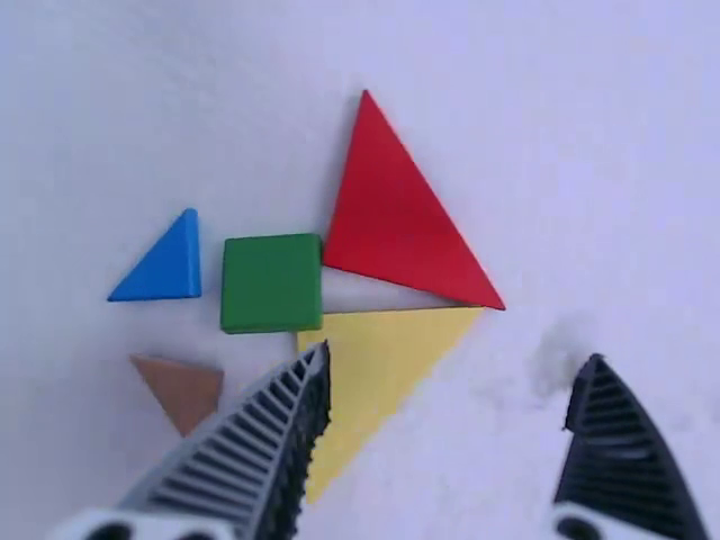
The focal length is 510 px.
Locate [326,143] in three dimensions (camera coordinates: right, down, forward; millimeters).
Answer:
(-13, -48, 193)

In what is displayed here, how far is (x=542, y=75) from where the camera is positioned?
0.614ft

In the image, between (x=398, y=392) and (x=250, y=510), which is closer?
(x=250, y=510)

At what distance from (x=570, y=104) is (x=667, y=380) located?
0.343 feet

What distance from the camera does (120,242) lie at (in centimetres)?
19.8

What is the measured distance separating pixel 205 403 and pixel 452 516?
0.098 meters

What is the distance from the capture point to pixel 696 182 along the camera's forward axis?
18.2 cm

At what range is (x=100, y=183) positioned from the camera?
200 mm

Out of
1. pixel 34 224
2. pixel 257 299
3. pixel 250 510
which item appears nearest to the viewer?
pixel 250 510

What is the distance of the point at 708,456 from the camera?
17.8cm

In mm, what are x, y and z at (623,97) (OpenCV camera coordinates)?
(96, -63, 185)

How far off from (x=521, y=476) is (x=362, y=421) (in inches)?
2.36

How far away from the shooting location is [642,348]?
0.181 metres

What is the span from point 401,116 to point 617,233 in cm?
8.9

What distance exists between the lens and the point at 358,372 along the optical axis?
0.180m

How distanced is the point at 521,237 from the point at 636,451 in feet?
0.342

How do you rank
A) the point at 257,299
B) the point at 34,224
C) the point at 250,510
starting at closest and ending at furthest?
the point at 250,510
the point at 257,299
the point at 34,224

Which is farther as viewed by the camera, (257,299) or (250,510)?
(257,299)

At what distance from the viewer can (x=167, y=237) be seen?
188 mm

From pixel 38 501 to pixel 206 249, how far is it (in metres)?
0.118

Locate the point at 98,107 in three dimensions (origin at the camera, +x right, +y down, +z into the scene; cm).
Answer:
(-10.3, -6.4, 20.1)

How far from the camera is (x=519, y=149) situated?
18.6 centimetres
